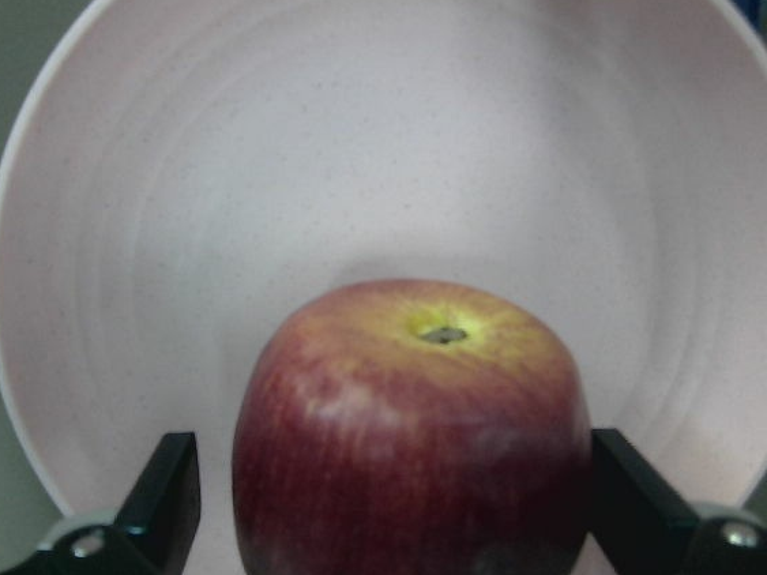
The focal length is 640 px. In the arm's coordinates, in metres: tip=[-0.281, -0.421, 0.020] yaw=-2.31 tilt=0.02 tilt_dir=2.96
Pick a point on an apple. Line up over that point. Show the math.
Apple: at (410, 461)
Spot straight below the gripper: (388, 449)
Error right in the picture ~ 0.000 m
Error up in the picture ~ 0.025 m
Picture right, in the arm's axes = (cos(yaw), sin(yaw)) = (cos(-2.31), sin(-2.31)) = (-0.674, -0.739)
Picture up, in the arm's axes = (-sin(yaw), cos(yaw)) = (0.739, -0.674)
Move = error right * picture right + error up * picture up = 0.000 * (-0.674, -0.739) + 0.025 * (0.739, -0.674) = (0.018, -0.017) m
New position = tip + move = (-0.281, -0.421) + (0.018, -0.017) = (-0.263, -0.438) m
Length of the move = sqrt(0.018**2 + (-0.017)**2) = 0.025 m
Lined up before the move (within 0.02 m)? 0.025 >= 0.02, so no
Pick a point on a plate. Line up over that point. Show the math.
Plate: at (239, 143)
Spot straight below the gripper: (388, 449)
Error right in the picture ~ -0.037 m
Error up in the picture ~ 0.076 m
Picture right, in the arm's axes = (cos(yaw), sin(yaw)) = (cos(-2.31), sin(-2.31)) = (-0.674, -0.739)
Picture up, in the arm's axes = (-sin(yaw), cos(yaw)) = (0.739, -0.674)
Move = error right * picture right + error up * picture up = -0.037 * (-0.674, -0.739) + 0.076 * (0.739, -0.674) = (0.081, -0.024) m
New position = tip + move = (-0.281, -0.421) + (0.081, -0.024) = (-0.200, -0.445) m
Length of the move = sqrt(0.081**2 + (-0.024)**2) = 0.084 m
Lined up before the move (within 0.02 m)? 0.084 >= 0.02, so no
